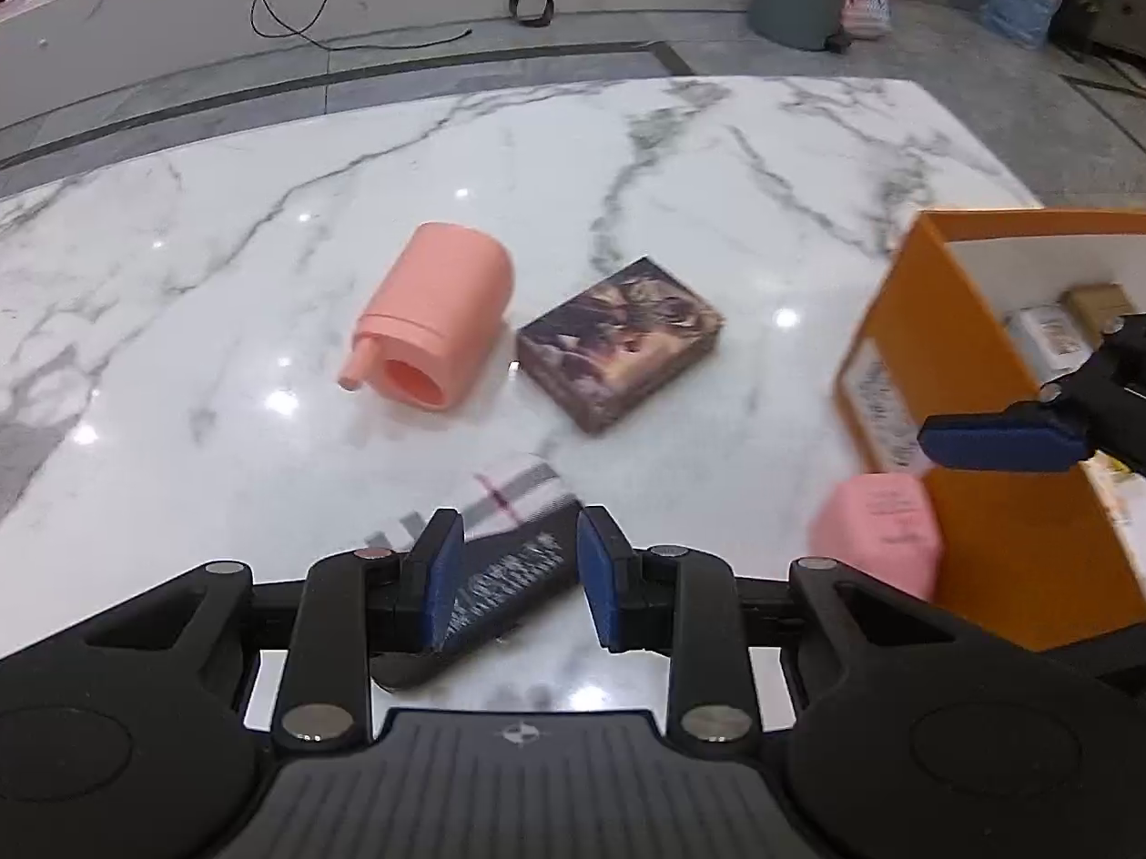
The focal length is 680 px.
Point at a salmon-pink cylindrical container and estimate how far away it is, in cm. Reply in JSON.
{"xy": [440, 325], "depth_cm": 28.6}
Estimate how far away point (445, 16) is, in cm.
152.5
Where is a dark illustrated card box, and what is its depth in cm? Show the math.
Location: (622, 343)
Edge pixels: (583, 291), (657, 391)
Size in the image = sqrt((657 - 583)^2 + (391 - 291)^2) = 124 px
Actual size: about 6.1 cm
Distance from the camera = focal length * actual size / size in the image = 680 * 6.1 / 124 = 33.5 cm
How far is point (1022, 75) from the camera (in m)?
1.591
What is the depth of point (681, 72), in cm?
139.1
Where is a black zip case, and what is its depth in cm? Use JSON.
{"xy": [508, 575], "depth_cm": 24.5}
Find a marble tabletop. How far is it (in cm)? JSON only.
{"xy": [153, 302], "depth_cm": 36.9}
